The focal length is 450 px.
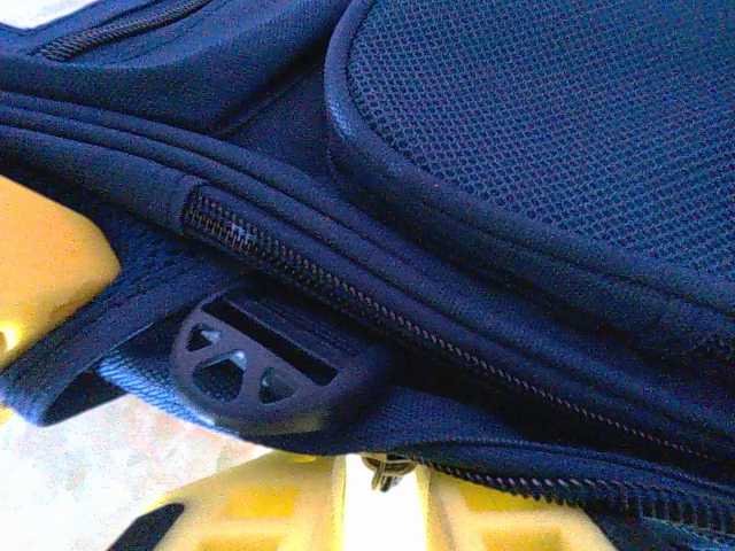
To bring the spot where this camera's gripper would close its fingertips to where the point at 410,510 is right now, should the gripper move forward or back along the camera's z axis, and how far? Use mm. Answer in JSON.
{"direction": "forward", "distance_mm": 92}

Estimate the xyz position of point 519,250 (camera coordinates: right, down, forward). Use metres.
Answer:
(0.025, -0.004, 0.075)

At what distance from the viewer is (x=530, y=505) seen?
0.06 metres

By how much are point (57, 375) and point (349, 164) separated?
6.3 centimetres

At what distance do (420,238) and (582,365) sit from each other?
36 millimetres

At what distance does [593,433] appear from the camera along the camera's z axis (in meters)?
0.07

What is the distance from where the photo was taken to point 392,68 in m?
0.10

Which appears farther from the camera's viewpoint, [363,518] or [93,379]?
[363,518]

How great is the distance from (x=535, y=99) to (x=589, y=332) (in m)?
0.05

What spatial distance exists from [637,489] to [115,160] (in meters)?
0.11

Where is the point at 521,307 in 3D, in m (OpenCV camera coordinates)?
(0.026, 0.005, 0.078)

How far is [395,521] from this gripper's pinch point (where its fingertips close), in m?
0.11

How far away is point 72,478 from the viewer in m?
0.21

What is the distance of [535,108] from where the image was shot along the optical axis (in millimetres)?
92

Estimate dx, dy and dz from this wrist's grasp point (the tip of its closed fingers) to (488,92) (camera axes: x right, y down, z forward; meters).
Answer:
(0.023, -0.075, 0.001)

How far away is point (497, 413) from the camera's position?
0.07 m

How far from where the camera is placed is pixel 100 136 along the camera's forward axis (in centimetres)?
9.8

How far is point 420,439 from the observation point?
0.07 meters

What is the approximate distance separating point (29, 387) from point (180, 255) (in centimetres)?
3.3

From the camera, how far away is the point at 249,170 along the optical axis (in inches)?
3.48

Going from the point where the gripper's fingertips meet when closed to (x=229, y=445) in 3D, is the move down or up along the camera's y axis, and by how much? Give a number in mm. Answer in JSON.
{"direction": "down", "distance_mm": 42}

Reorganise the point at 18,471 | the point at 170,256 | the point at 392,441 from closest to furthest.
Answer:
the point at 392,441 → the point at 170,256 → the point at 18,471

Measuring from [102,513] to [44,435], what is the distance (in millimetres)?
53

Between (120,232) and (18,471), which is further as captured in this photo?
(18,471)

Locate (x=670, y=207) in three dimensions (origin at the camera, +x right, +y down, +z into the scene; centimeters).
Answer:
(5.2, -1.2, 7.7)

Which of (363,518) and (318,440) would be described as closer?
(318,440)

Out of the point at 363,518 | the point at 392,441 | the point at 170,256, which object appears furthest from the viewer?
the point at 363,518
